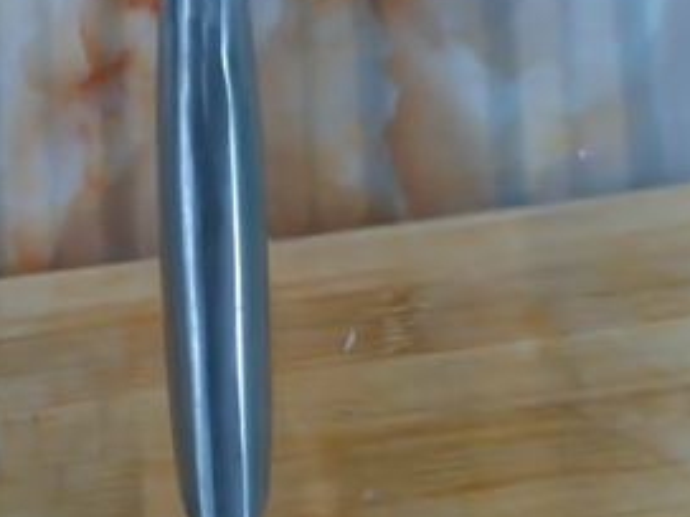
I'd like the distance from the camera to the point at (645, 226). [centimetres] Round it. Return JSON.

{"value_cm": 34}

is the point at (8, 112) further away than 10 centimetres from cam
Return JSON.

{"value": true}

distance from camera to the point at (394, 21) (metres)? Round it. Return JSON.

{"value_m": 0.36}

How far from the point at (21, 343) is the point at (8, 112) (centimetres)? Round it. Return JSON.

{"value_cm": 7}

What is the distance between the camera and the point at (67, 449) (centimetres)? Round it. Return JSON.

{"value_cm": 32}

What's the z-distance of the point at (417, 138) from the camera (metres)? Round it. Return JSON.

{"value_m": 0.36}

